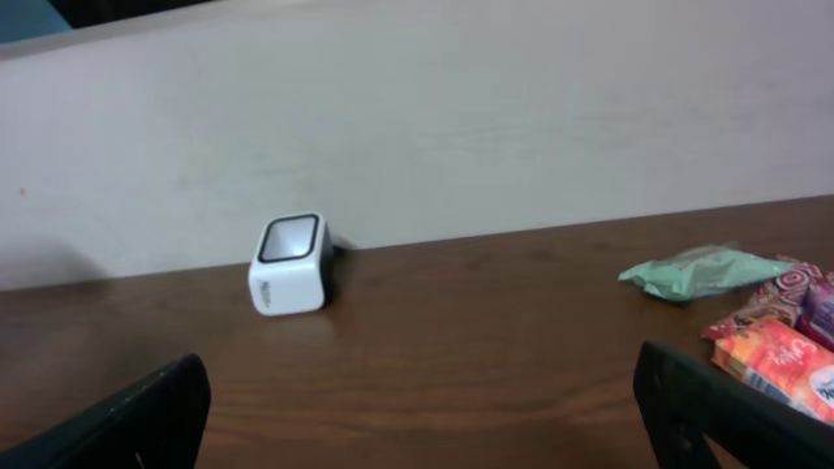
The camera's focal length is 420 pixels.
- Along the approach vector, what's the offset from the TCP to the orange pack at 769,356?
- approximately 16.6 cm
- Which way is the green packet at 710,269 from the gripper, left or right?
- right
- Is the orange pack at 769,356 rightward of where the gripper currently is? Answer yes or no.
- yes
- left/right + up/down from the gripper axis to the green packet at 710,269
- right by 28.2 cm; down by 12.6 cm
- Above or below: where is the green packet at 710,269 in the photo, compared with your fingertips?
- above
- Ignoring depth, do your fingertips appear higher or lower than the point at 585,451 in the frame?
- higher
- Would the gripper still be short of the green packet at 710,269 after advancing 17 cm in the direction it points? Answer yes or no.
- yes
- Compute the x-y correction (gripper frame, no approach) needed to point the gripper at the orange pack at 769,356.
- right by 25.3 cm; down by 13.3 cm
